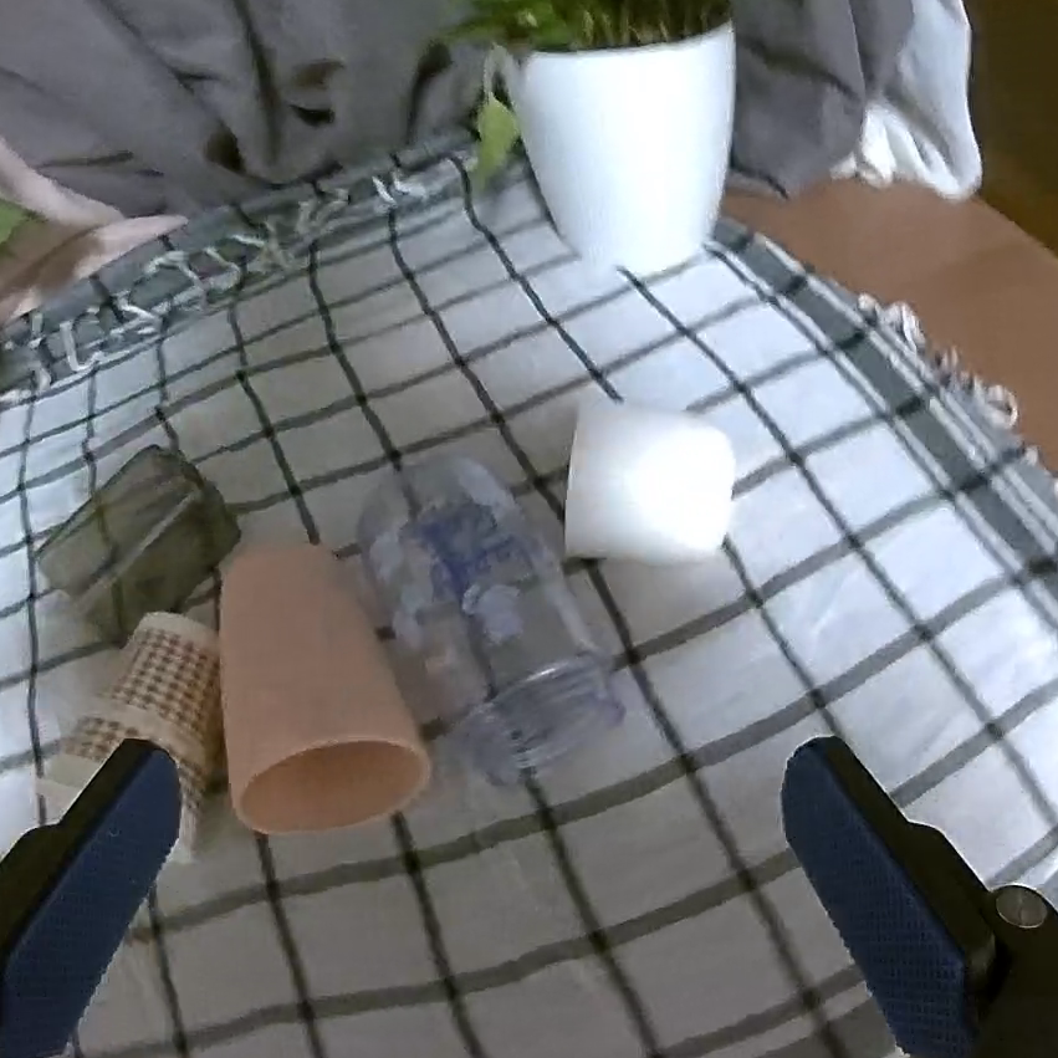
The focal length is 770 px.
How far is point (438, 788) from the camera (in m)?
0.30
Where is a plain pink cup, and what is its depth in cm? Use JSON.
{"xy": [318, 683], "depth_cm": 26.1}
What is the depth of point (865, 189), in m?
0.48
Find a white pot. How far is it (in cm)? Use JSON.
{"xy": [622, 133], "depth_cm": 37.4}
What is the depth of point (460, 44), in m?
0.52
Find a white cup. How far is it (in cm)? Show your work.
Location: (649, 484)
Endpoints: (568, 477), (732, 489)
Size in pixels = √((732 - 568)² + (489 - 477)²) = 164 px
Actual size ≈ 6.6 cm
Distance from the camera = focal length · actual size / size in pixels = 770 · 6.6 / 164 = 31.0 cm
